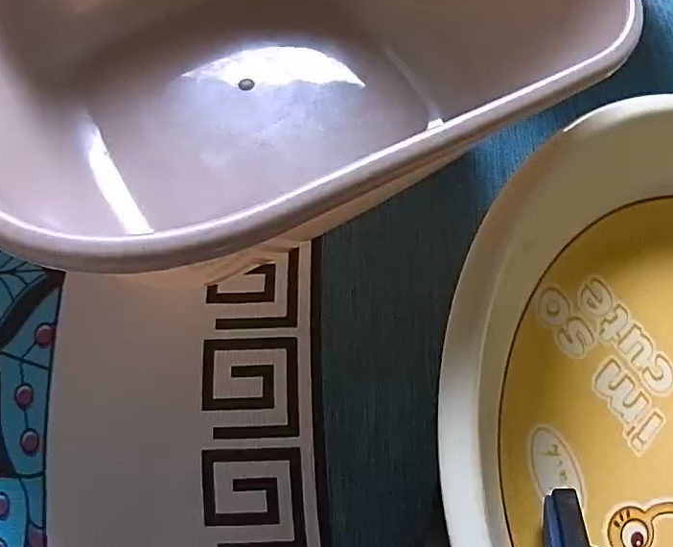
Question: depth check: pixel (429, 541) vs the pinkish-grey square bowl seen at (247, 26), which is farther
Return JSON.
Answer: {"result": "pinkish-grey square bowl seen at (247, 26)"}

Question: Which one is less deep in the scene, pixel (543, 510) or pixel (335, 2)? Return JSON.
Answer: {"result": "pixel (543, 510)"}

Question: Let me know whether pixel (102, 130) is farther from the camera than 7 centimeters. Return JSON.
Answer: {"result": true}

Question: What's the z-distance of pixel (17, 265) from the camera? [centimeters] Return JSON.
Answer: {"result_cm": 13.2}

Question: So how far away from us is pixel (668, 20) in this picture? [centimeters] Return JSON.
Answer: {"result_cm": 20.2}

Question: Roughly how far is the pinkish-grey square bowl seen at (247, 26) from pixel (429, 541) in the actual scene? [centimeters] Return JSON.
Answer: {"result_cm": 14.7}

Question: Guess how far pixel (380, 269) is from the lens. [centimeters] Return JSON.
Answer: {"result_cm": 14.0}

